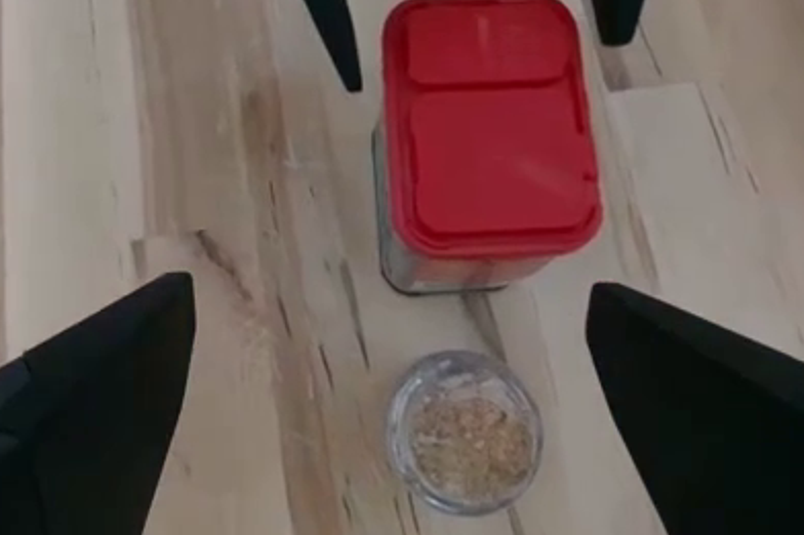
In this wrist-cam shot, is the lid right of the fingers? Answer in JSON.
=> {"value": true}
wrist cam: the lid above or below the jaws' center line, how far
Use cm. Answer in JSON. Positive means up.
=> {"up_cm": 2.0}
